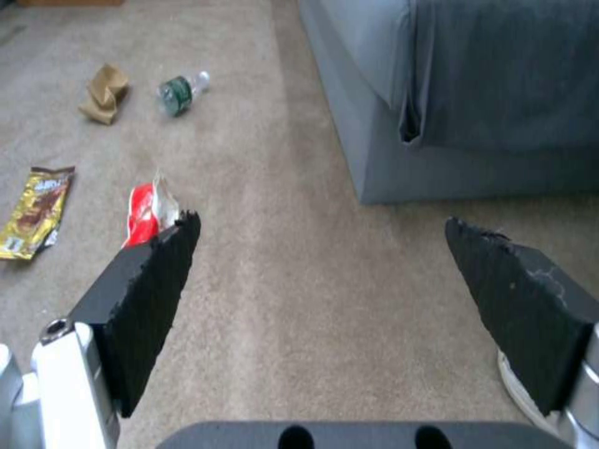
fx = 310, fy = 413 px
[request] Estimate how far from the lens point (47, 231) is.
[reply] I'd say 538 mm.
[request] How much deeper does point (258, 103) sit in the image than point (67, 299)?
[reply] About 381 mm.
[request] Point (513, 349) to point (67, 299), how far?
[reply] 569 mm or so.
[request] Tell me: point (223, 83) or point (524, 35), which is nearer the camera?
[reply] Going with point (524, 35).
